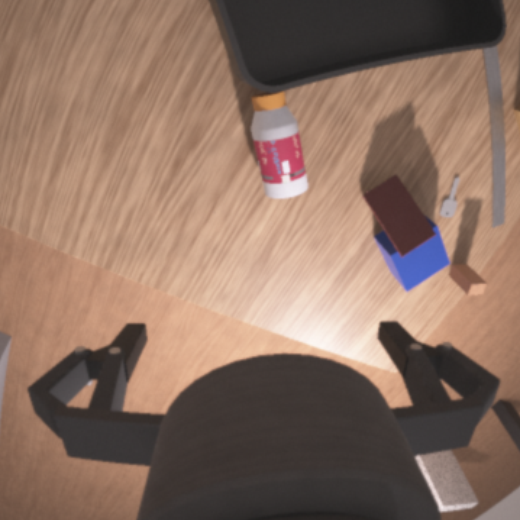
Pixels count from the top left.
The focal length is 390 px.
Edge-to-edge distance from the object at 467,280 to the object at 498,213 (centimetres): 6
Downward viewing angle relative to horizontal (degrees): 59
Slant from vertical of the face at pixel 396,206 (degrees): 49
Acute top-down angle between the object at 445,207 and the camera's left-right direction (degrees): 82
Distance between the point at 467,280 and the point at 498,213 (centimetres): 11
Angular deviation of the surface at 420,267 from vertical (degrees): 90
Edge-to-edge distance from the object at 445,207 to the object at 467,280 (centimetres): 8
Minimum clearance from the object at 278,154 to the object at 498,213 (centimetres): 25
